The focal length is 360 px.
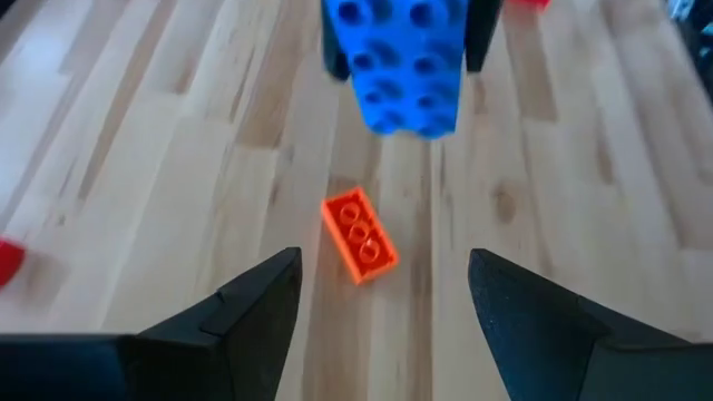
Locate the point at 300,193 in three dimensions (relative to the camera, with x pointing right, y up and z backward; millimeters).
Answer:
(-48, 9, -293)

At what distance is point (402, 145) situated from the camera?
32.5 cm

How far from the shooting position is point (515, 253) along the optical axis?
0.959ft

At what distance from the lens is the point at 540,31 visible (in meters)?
0.416

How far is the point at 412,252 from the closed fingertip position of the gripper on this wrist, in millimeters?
177

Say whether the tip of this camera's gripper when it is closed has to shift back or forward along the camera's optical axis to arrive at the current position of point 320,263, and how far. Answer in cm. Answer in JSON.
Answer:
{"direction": "forward", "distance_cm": 16.2}

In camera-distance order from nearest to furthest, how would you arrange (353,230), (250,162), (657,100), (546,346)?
1. (546,346)
2. (353,230)
3. (250,162)
4. (657,100)

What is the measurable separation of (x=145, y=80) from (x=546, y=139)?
37.8 centimetres

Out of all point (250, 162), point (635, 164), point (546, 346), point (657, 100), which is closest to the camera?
point (546, 346)

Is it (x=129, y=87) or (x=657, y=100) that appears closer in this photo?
(x=129, y=87)

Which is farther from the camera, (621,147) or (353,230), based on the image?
(621,147)

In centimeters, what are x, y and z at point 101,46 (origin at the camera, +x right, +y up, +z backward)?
(-24.0, 14.8, -33.3)

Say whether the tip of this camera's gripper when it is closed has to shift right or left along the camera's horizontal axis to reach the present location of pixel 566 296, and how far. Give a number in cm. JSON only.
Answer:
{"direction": "right", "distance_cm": 3.4}

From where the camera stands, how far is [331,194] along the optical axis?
29.6 cm

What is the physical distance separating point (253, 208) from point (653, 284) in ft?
1.090

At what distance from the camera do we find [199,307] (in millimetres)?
67

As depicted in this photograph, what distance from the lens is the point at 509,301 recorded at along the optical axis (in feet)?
0.278

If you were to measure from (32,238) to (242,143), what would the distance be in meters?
0.162

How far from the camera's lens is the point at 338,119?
0.329 m

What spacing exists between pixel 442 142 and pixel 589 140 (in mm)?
153

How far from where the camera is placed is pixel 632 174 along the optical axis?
34.1 cm

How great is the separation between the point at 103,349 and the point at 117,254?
26.9 centimetres

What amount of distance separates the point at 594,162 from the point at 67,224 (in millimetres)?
449

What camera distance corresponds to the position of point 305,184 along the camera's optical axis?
29.7cm

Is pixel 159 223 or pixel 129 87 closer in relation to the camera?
pixel 159 223

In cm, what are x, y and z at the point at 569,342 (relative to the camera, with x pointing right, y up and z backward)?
(3.9, -2.5, -6.6)

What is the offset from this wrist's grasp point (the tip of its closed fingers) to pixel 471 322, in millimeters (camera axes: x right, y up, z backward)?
(73, -68, -156)
